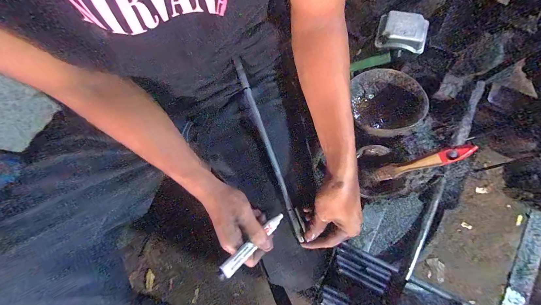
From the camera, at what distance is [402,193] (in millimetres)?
376

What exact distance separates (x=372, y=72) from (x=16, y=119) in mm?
628

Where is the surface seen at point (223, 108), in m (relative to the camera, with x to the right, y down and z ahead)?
(-0.080, -0.073, 0.399)

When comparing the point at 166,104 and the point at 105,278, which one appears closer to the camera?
the point at 166,104

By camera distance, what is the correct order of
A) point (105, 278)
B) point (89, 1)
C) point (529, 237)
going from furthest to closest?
point (105, 278)
point (529, 237)
point (89, 1)

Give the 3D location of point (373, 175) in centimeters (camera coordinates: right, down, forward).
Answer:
(17.3, 3.8, 39.8)

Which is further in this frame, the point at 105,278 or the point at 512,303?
the point at 105,278

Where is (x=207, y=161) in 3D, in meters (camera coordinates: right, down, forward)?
(-0.111, 0.015, 0.417)

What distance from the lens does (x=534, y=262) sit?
1.330 ft

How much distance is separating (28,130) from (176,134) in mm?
304

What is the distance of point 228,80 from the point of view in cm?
38.1

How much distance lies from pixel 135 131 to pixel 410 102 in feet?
1.429

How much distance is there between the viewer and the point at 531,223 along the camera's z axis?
0.428 meters

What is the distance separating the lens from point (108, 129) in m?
0.341

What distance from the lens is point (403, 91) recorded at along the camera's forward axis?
1.311ft

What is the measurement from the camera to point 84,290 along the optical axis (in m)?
0.533

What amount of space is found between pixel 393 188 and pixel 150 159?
0.379m

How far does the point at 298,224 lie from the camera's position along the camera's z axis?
37.9 centimetres

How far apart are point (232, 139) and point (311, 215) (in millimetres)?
184

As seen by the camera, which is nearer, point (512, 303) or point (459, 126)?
point (459, 126)

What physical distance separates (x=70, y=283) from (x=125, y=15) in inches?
22.51

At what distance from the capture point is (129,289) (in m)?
0.645

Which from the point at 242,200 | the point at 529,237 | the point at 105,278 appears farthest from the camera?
the point at 105,278
